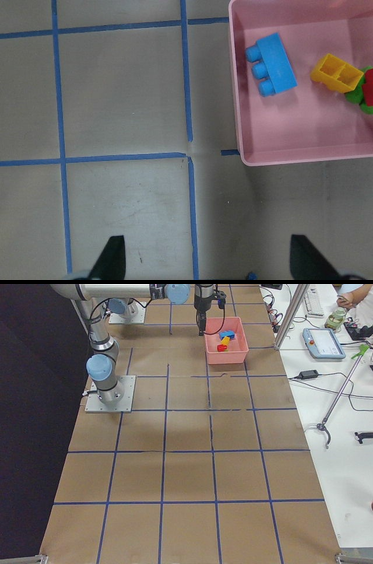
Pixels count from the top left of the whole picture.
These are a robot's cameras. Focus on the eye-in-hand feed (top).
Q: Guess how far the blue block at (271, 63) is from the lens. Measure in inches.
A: Close to 17.7 inches.
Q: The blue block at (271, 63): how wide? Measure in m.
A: I'd estimate 0.060 metres.
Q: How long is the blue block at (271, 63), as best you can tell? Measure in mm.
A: That's around 94 millimetres.
